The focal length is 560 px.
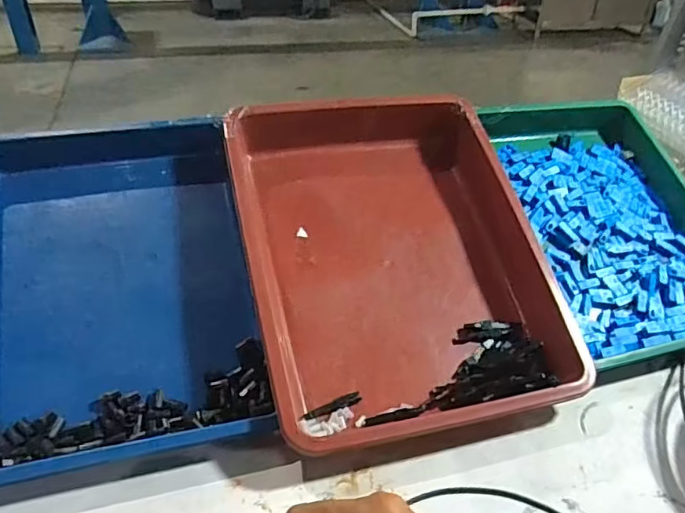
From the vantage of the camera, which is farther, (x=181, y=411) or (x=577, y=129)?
(x=577, y=129)

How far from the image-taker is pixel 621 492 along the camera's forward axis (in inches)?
16.28

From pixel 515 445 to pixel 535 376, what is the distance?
60mm

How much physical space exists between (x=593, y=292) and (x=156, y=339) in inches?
16.53

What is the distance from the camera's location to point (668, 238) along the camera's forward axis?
1.978ft

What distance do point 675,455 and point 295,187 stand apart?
41.8 cm

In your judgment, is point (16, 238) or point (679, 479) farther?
point (16, 238)

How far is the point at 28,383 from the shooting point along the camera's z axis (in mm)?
447

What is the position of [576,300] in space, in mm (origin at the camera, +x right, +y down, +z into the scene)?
(232, 44, 548)

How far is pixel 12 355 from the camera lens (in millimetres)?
457

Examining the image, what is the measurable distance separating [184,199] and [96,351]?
0.544 ft

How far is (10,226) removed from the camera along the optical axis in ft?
1.686

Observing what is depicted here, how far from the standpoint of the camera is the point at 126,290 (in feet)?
1.666

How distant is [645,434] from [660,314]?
139 mm

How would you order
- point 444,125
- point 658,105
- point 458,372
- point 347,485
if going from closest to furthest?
point 347,485
point 458,372
point 444,125
point 658,105

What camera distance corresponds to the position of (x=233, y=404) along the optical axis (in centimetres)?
44.8

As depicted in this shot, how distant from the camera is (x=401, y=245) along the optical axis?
0.563 metres

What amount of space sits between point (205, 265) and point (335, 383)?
0.540 feet

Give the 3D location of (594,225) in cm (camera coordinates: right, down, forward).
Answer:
(27.2, -3.3, 60.1)

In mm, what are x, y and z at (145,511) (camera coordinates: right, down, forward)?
(-140, 183, 394)

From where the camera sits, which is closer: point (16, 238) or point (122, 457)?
point (122, 457)

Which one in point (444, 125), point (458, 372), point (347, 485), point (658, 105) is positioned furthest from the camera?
point (658, 105)

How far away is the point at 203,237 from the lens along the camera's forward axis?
53.7 cm
